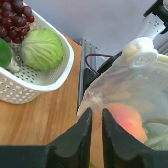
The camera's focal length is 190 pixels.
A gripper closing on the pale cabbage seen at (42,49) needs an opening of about 9.2 centimetres.
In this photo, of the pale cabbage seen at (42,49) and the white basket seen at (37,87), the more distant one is the pale cabbage.
